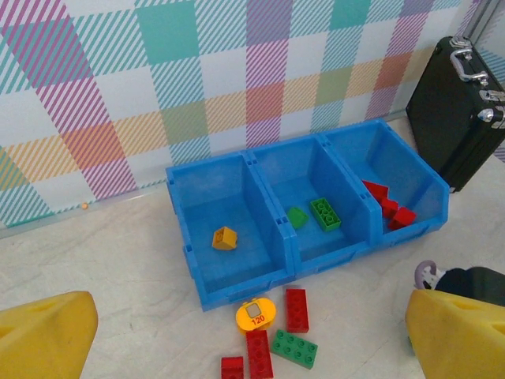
To avoid the flat green brick at <294, 349>, does the gripper go right or left? left
Would the gripper fingertips be able to reach the red brick at <297, 309> by moving at most 30 cm in a straight line? no
Would the fingertips undershoot the flat green brick at <294, 349> if the gripper advanced 50 cm? no
Down or up — which way should the gripper shift in the frame to retreat from the flat green brick at <294, 349>? up
